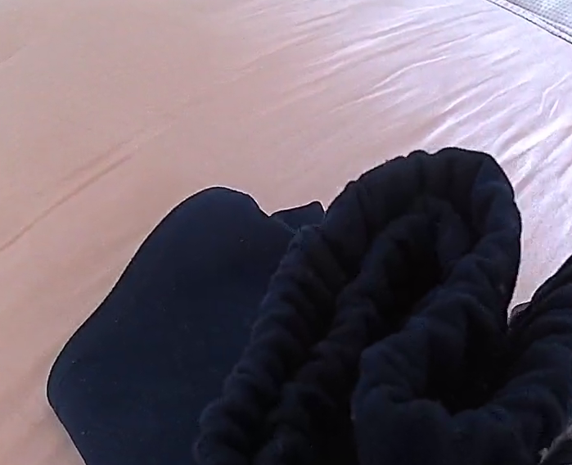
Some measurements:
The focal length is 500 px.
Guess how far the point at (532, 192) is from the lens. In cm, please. 32.4 centimetres
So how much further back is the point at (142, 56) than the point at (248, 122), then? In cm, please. 6.4 centimetres
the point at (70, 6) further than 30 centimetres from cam yes
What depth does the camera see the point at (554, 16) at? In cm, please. 51.6 centimetres
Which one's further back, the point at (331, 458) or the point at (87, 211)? the point at (87, 211)
